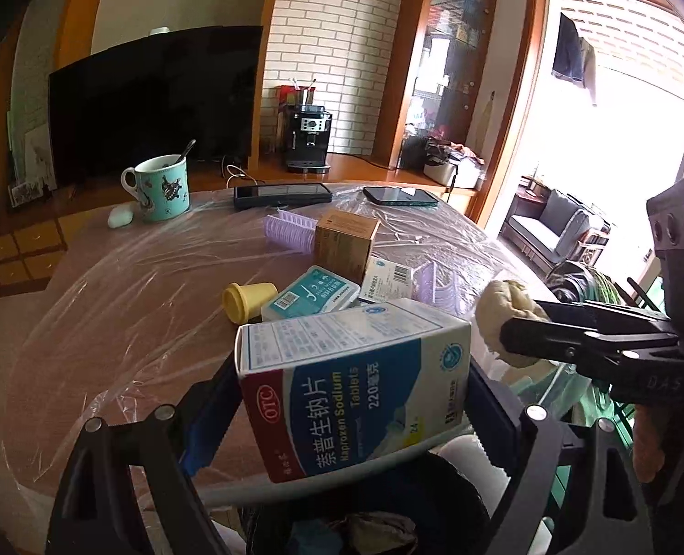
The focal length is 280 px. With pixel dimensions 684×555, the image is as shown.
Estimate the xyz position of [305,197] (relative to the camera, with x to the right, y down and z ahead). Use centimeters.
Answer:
(-5.7, -12.4, 42.1)

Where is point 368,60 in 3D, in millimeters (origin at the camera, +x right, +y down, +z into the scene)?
(158, -1393, 1411)

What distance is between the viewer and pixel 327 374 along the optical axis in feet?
0.232

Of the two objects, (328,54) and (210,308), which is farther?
(328,54)

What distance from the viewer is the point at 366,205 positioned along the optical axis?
1.500 ft

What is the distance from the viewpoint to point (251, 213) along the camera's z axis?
0.385 meters

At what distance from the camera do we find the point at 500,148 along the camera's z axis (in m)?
1.410

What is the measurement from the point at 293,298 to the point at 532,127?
6.463 feet

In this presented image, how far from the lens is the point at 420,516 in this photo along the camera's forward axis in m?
0.251

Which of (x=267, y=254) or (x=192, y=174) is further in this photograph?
(x=192, y=174)

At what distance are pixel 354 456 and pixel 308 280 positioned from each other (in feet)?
0.609

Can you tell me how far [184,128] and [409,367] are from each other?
5.023 feet

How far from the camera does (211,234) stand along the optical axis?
33.0 centimetres

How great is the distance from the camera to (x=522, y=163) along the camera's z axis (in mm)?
1497

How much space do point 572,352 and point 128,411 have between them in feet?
0.890

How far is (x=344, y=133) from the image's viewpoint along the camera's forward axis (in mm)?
1726

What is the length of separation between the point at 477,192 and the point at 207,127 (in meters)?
1.660

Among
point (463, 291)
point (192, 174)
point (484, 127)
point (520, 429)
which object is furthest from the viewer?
point (484, 127)

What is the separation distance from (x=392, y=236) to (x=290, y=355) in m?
0.334

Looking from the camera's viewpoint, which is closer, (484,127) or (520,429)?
(520,429)

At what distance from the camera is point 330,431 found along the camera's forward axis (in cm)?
7.3

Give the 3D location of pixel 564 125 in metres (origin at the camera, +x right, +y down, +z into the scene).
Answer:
(2.128, -1.489, 1.779)

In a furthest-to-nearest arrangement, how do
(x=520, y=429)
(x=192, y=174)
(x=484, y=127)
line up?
(x=484, y=127), (x=192, y=174), (x=520, y=429)
